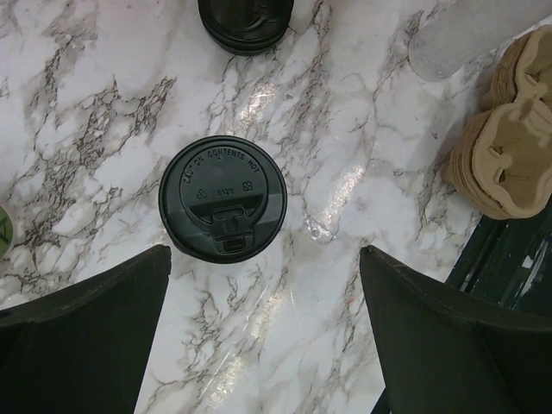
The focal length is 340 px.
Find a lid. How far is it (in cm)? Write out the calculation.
Position in the image: (222, 196)
Edge pixels: (159, 199), (286, 199)
Size in the image = 286 − 159 = 127 px
True size ≈ 8.6 cm
Distance from the camera = focal length × true size / size in the image = 340 × 8.6 / 127 = 23.0 cm
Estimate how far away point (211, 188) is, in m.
0.23
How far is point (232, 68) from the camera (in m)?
0.35
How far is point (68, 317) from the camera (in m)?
0.08
